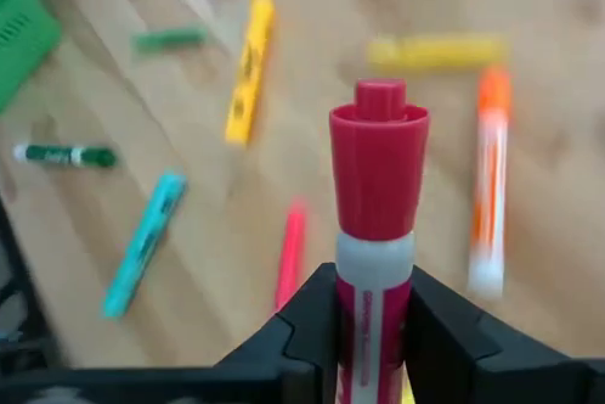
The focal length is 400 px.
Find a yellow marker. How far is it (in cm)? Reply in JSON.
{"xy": [462, 50], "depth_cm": 25.1}
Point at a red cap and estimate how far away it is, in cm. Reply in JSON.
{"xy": [378, 125], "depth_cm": 6.7}
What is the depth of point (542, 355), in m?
0.061
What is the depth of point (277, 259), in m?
0.275
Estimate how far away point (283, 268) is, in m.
0.265
